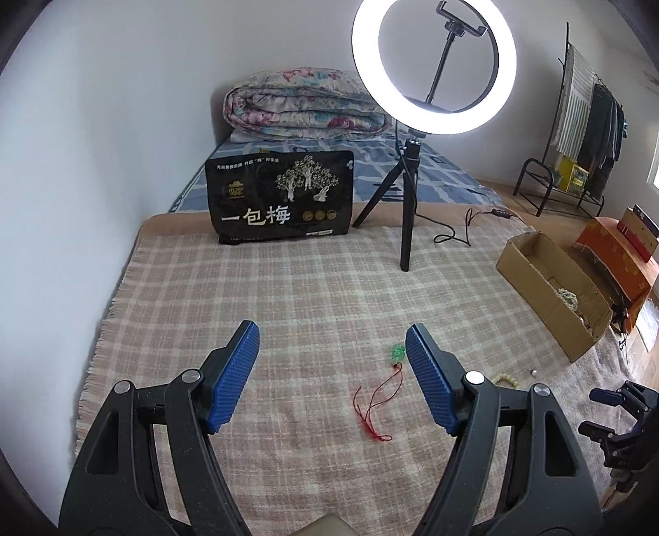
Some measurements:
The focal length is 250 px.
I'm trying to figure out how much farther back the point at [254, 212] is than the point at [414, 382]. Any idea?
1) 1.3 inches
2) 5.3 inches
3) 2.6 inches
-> 2)
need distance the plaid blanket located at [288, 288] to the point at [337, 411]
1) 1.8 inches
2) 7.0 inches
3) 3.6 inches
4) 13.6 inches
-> 2)
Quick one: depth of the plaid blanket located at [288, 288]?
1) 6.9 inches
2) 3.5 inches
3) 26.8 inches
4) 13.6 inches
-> 4)
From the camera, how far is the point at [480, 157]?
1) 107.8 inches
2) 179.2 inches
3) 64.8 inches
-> 3)
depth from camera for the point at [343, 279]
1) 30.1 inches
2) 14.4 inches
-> 2)
